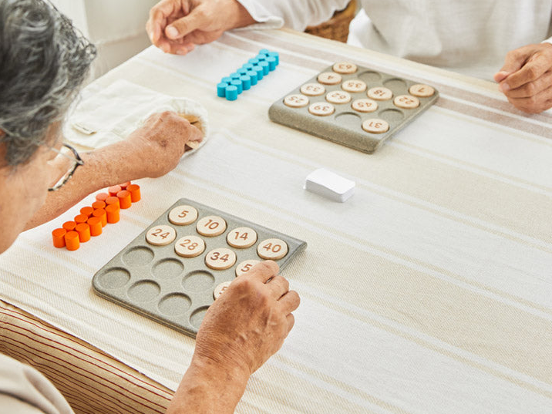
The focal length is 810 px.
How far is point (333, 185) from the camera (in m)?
1.36
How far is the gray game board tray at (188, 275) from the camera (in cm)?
118.8
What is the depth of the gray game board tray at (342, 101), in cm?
158.0
